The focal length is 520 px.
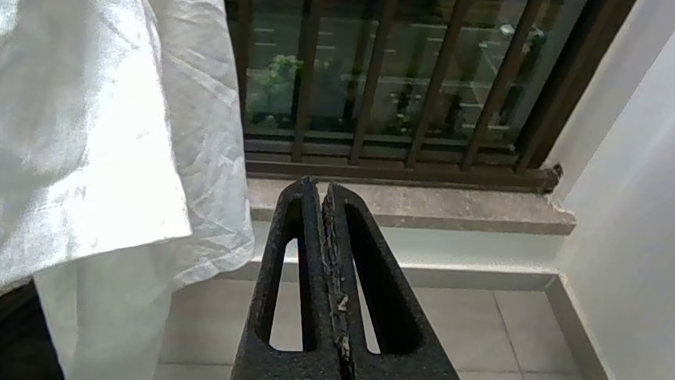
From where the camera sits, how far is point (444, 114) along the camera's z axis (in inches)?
47.62

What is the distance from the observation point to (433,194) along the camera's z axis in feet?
3.99

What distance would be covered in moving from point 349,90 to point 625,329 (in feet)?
2.53

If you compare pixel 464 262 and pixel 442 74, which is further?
pixel 464 262

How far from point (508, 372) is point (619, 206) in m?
0.44

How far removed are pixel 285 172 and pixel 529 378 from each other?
0.74 metres

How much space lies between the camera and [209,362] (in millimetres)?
1120

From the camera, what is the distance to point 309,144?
1181 mm

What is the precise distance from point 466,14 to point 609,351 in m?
0.79

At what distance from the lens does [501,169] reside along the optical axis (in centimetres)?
124.3

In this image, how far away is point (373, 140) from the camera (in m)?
1.23

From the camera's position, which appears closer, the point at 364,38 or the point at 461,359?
the point at 364,38

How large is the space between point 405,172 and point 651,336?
0.58 m

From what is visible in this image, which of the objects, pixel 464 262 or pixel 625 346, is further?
pixel 464 262

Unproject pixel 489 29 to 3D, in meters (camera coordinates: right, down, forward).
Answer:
(0.293, -0.315, 1.067)

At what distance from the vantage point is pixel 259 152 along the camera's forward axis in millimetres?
1154

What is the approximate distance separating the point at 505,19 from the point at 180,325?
0.96 meters

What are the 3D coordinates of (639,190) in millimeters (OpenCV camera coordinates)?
(604, 4, 1112)

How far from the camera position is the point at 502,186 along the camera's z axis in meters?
1.24

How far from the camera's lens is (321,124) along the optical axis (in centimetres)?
118.8

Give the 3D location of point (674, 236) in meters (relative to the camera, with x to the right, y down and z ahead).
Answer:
(0.619, 0.088, 1.022)
